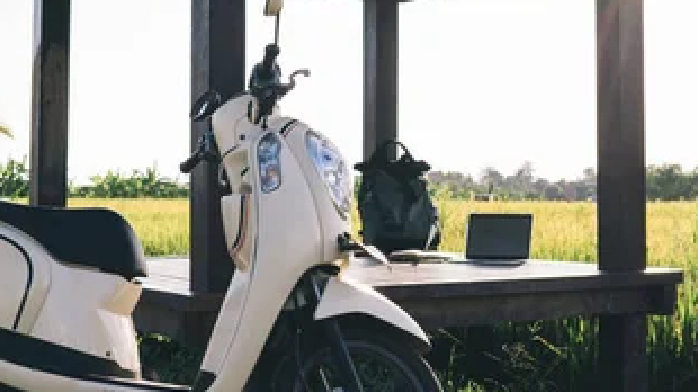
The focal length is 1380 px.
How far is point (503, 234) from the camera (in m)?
7.066
